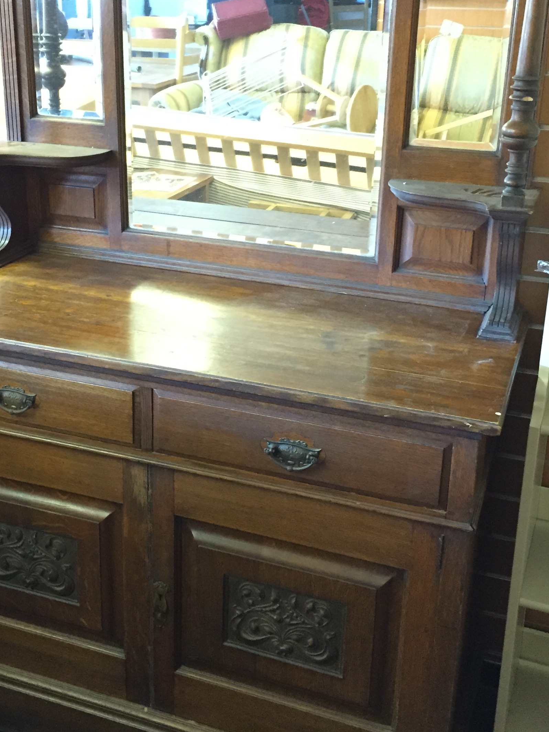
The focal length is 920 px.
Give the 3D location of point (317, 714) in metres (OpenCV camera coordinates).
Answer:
(0.08, 0.67, 1.84)

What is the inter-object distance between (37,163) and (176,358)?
67 cm

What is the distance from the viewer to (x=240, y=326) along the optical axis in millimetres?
1819

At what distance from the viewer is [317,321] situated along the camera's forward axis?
1854 millimetres

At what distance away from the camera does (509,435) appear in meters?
2.10

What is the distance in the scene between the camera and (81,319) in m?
1.83

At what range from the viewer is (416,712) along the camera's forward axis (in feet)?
5.75

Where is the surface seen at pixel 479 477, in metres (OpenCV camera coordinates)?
(0.35, 0.19, 1.60)

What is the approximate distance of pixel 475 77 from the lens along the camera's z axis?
180cm

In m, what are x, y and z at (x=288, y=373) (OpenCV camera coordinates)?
(0.02, 0.01, 1.62)

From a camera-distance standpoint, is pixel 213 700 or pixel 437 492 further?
pixel 213 700

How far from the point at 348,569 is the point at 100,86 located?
1.18 m

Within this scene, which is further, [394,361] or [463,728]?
[463,728]

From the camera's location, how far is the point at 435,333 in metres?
1.82

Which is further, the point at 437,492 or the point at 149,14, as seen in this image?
the point at 149,14

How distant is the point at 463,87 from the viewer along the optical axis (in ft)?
5.93

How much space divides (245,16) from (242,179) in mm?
345

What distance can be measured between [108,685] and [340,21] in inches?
58.0

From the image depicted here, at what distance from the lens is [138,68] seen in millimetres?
1988

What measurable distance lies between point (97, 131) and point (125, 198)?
17 cm

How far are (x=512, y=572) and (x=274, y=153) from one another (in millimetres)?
999
